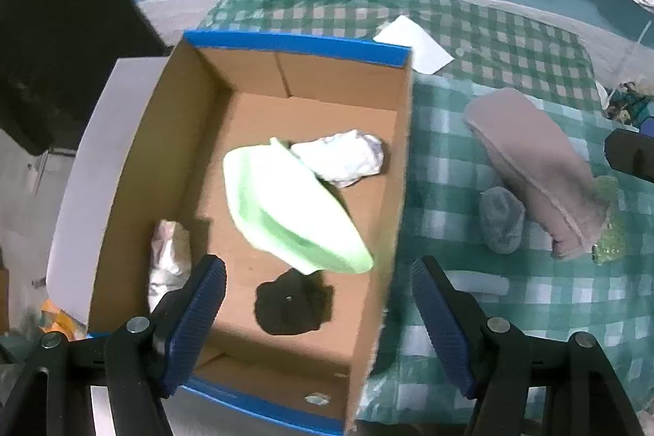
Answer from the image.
Prompt: Give the depth of the paper sheet @ x=429, y=56 relative to the camera.
Options: 73.2 centimetres | 46.0 centimetres
Response: 73.2 centimetres

Prompt: Let me know whether the small cloth @ x=279, y=205 exceeds 10 centimetres in width.
Options: No | Yes
Response: No

Prompt: Please compare the small cloth @ x=279, y=205 and the box @ x=226, y=89 and say which is nearer to the camera.
Options: the box | the small cloth
Response: the small cloth

